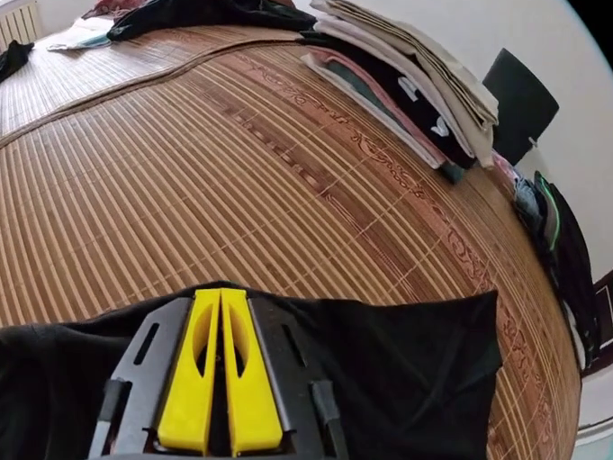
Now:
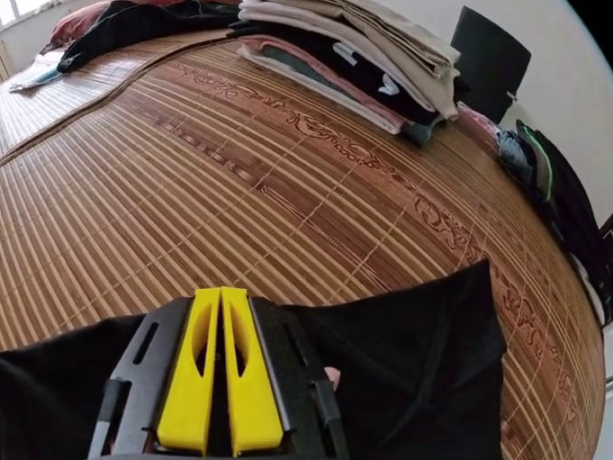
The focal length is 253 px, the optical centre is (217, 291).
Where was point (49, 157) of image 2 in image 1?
[106, 121]
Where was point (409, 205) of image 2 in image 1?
[443, 235]
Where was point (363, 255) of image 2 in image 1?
[404, 271]
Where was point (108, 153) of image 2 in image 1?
[176, 131]
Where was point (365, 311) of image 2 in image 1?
[400, 315]
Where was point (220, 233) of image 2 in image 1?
[291, 231]
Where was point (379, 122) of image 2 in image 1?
[423, 155]
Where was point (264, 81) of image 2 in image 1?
[326, 93]
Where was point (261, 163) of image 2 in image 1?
[327, 173]
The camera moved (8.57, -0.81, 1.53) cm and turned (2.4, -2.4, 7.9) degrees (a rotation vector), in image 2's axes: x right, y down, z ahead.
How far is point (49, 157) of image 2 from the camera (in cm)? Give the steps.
Same point in image 1: (106, 121)
Lens distortion: too large to triangulate
Estimated depth ~ 33.6 cm
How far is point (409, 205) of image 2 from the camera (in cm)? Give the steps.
Same point in image 1: (443, 235)
Lens distortion: too large to triangulate
Estimated depth ~ 23.9 cm
